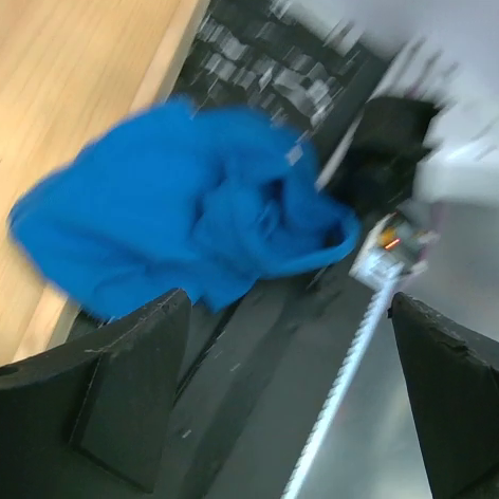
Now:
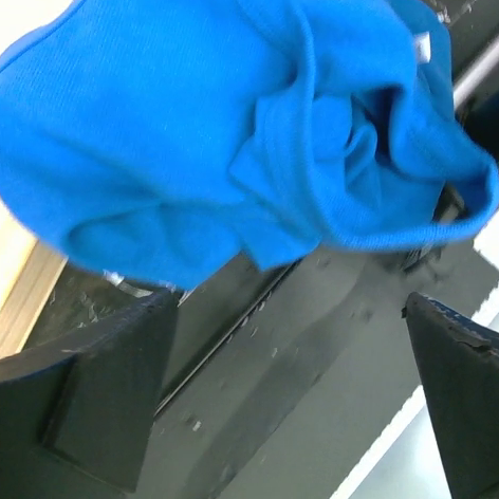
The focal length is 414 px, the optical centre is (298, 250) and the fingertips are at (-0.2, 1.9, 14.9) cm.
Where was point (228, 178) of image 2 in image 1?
[190, 242]
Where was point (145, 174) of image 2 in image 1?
[138, 245]
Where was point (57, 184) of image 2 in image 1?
[81, 259]
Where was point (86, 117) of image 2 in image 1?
[98, 214]
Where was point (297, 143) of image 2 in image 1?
[232, 215]
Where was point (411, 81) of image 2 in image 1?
[288, 175]
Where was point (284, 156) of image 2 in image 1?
[226, 223]
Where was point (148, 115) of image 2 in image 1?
[136, 209]
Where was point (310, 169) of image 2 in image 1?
[242, 230]
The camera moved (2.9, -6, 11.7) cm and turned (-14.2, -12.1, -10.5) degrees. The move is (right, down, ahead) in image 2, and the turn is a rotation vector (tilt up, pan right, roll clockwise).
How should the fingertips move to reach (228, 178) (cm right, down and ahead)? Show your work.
In image 1: (190, 242)
Lens distortion: small
Corrected for the turn = (190, 242) rotated by (14.2, 12.1, 10.5) degrees = (290, 127)
Parallax in x = 290 - 228 = 62 px
Pixels from centre = 290 - 298 = -8 px
Depth = (focal length × move right - pixels from centre × move ahead) / parallax = (414 × 2.9 - (-8) × 11.7) / 62 = (1200.6 - (-93.6)) / 62 = 1294.2 / 62 = 20.9 cm
Right of the camera = (x - centre x) × depth / focal length = (228 - 298) × 20.9 / 414 = -3.5 cm
Down from the camera = (y - centre y) × depth / focal length = (178 - 250) × 20.9 / 414 = -3.6 cm
Offset = (right, down, depth) - fingertips = (-3.5, -3.6, 20.9) - (-0.2, 1.9, 14.9) = (-3.3, -5.5, 6.0) cm
Between the fingers? no
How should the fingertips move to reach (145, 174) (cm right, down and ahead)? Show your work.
In image 1: (138, 245)
Lens distortion: small
Corrected for the turn = (138, 245) rotated by (14.2, 12.1, 10.5) degrees = (241, 122)
Parallax in x = 241 - 145 = 96 px
Pixels from centre = 241 - 298 = -57 px
Depth = (focal length × move right - pixels from centre × move ahead) / parallax = (414 × 2.9 - (-57) × 11.7) / 96 = (1200.6 - (-666.9)) / 96 = 1867.5 / 96 = 19.5 cm
Right of the camera = (x - centre x) × depth / focal length = (145 - 298) × 19.5 / 414 = -7.2 cm
Down from the camera = (y - centre y) × depth / focal length = (174 - 250) × 19.5 / 414 = -3.6 cm
Offset = (right, down, depth) - fingertips = (-7.2, -3.6, 19.5) - (-0.2, 1.9, 14.9) = (-7.0, -5.5, 4.6) cm
Between the fingers? no
